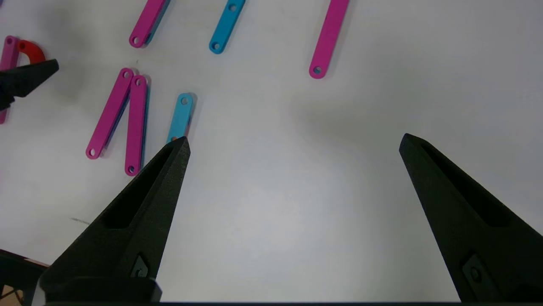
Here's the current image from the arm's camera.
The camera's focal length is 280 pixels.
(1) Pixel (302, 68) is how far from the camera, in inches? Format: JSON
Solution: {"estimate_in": 12.9}
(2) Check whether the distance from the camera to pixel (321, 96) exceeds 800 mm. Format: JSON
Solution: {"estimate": false}
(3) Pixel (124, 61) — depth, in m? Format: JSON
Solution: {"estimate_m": 0.366}
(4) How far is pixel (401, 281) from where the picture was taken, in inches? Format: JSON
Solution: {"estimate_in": 12.0}
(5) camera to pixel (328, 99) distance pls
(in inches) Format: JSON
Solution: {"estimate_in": 12.7}
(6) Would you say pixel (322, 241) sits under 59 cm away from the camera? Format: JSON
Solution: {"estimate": true}
